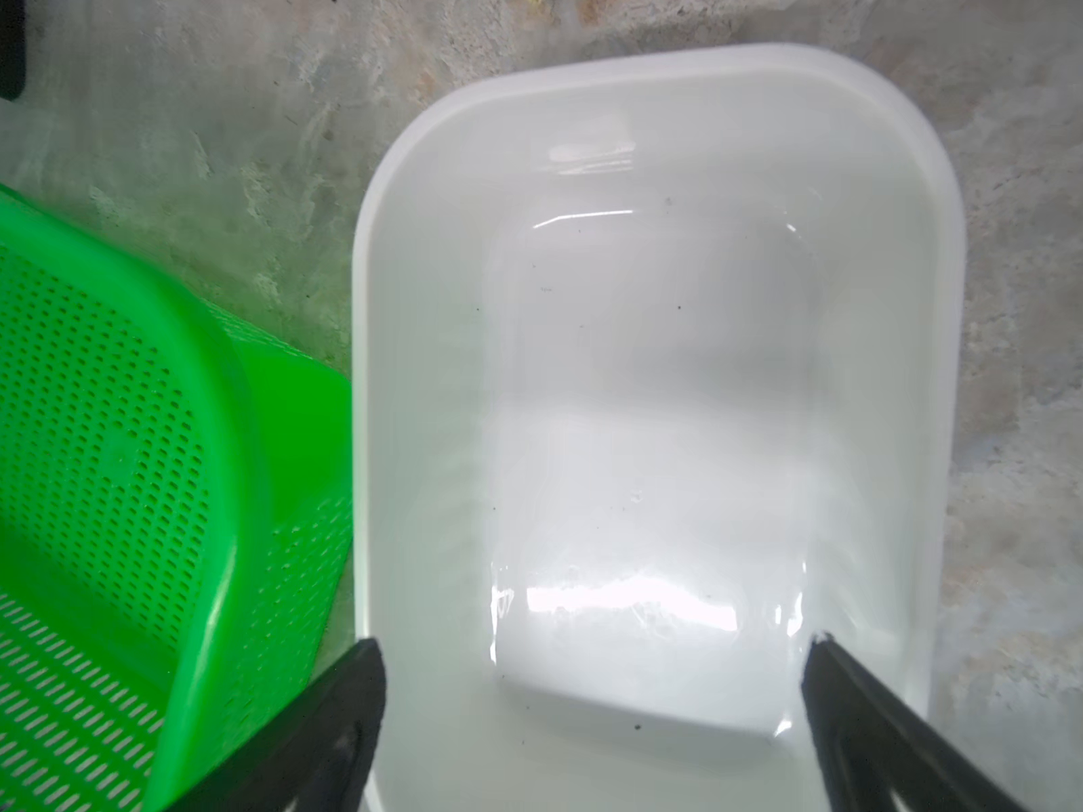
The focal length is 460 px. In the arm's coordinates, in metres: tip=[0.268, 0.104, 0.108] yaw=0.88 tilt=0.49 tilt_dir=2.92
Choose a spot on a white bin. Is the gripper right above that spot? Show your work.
White bin: pixel (658, 246)
Spot straight below the gripper: (662, 532)
Gap right in the picture ≈ -0.002 m
Gap up in the picture ≈ 0.107 m
Picture right, in the arm's axes = (cos(yaw), sin(yaw)) = (cos(0.88), sin(0.88)) = (0.637, 0.771)
Picture up, in the arm's axes = (-sin(yaw), cos(yaw)) = (-0.771, 0.637)
Move = gap right × picture right + gap up × picture up = -0.002 × (0.637, 0.771) + 0.107 × (-0.771, 0.637) = (-0.084, 0.067) m
Goal = tip + move = (0.268, 0.104) + (-0.084, 0.067) = (0.184, 0.171) m
Distance to move = √((-0.084)² + 0.067²) = 0.107 m
Lined up (within 0.02 m)? 0.107 ≥ 0.02, so no
